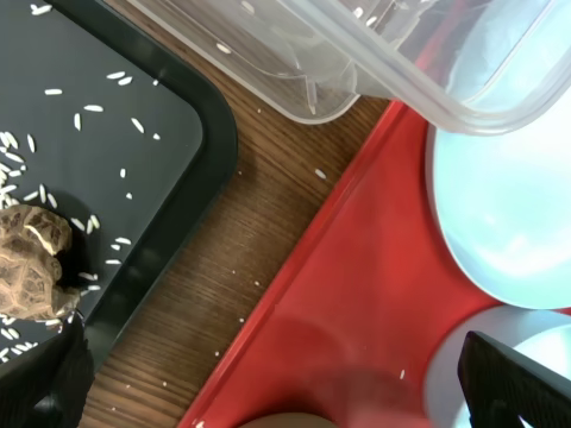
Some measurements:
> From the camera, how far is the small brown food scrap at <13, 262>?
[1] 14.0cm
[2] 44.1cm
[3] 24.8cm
[1] 14.0cm
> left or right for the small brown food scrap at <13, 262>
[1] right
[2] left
[2] left
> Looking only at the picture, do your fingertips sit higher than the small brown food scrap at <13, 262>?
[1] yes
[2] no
[2] no
